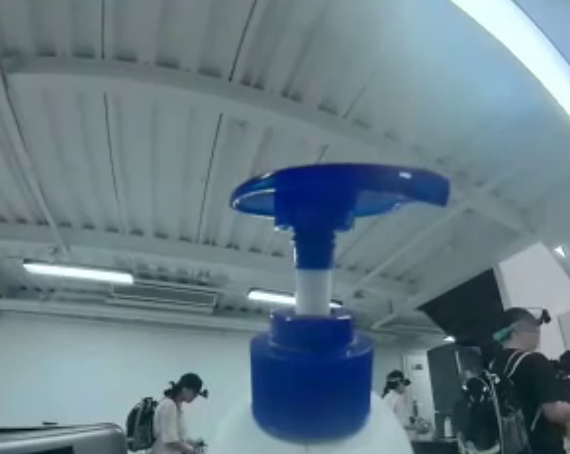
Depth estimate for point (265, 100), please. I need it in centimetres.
About 174.8 centimetres
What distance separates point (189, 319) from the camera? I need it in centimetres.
About 364.5 centimetres
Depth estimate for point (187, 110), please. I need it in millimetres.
About 1908 millimetres
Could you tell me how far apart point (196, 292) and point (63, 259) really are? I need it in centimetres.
About 155.1 centimetres
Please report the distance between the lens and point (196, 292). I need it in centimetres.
About 346.0 centimetres
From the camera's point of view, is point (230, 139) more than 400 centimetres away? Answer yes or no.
No
